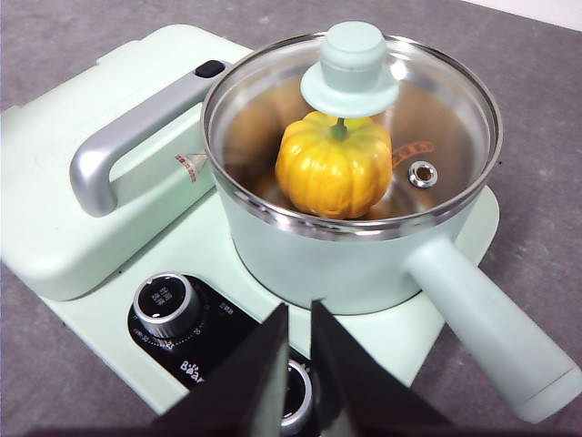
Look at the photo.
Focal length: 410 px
[INFO] depth of the surface at <510, 347>: 168 millimetres
[INFO] the small steamer seen at <346, 260> distance from lens: 199 millimetres
[INFO] camera range to the pumpkin seen at <335, 163>: 256 millimetres
[INFO] camera-to-surface at <360, 326> distance: 243 millimetres
[INFO] the surface at <193, 155> depth beyond the surface at <49, 235>: 39 millimetres
